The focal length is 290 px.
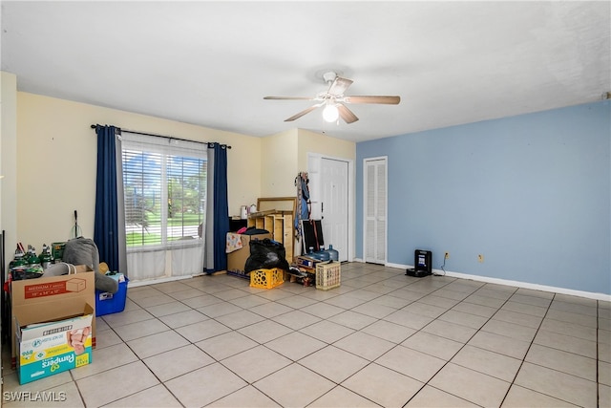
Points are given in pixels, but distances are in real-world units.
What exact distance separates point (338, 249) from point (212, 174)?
299cm

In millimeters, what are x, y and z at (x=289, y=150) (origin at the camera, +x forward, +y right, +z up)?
(5539, -296, 1005)

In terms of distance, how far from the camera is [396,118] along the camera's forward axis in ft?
15.4

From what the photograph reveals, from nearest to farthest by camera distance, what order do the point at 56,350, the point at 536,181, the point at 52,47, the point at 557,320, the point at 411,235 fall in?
the point at 56,350 → the point at 52,47 → the point at 557,320 → the point at 536,181 → the point at 411,235

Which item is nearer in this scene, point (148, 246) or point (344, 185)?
point (148, 246)

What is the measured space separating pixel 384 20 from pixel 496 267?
4275 millimetres

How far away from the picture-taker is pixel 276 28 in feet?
7.64

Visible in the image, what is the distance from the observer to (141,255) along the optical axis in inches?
178

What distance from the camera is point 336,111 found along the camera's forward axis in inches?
118

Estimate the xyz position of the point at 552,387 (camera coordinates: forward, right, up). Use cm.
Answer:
(207, 173, -129)

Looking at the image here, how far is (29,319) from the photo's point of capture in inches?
92.7

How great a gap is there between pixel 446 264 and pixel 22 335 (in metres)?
5.54

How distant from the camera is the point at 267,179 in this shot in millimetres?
5965

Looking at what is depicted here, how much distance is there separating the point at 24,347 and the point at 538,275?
5.90 meters

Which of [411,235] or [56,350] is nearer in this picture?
[56,350]

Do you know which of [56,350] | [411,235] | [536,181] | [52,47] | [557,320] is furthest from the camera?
[411,235]

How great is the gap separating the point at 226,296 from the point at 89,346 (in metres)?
1.85

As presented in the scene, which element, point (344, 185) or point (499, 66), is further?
point (344, 185)

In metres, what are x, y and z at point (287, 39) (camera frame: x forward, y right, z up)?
(2.49, -0.15, 1.39)

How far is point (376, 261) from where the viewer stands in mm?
6289

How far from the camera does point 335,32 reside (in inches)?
93.6

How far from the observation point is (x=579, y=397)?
1.96 m

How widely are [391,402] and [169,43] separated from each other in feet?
10.6
